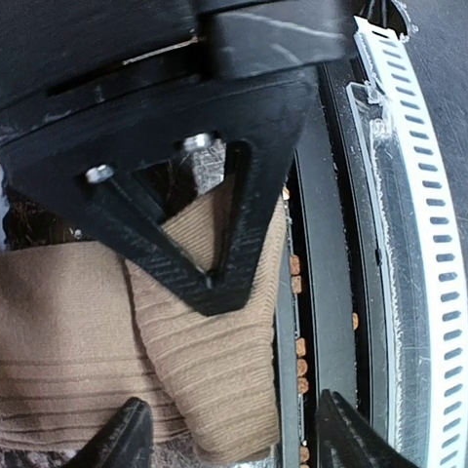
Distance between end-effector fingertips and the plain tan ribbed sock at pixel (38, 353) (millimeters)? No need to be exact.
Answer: Around 73 millimetres to the plain tan ribbed sock at pixel (38, 353).
